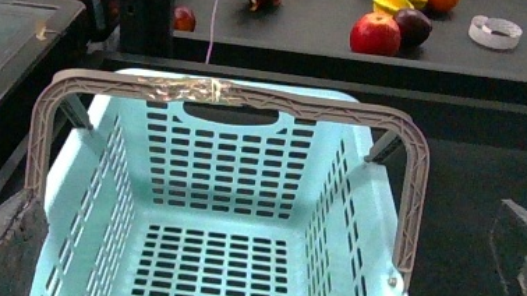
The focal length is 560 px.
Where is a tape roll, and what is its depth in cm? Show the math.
Location: (494, 32)
Endpoints: (470, 29), (519, 38)
Size in pixels = √((519 - 470)² + (38 - 29)²) = 50 px
Real size ≈ 10.5 cm
Depth = focal length × real size / size in pixels = 560 × 10.5 / 50 = 117.6 cm
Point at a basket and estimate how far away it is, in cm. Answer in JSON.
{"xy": [220, 281], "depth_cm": 63.8}
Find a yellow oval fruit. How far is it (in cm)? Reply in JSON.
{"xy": [388, 0], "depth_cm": 127.6}
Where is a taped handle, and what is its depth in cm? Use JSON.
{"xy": [75, 81], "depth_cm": 40.6}
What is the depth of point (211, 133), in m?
0.660
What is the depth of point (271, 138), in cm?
65.2
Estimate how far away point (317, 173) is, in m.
0.663
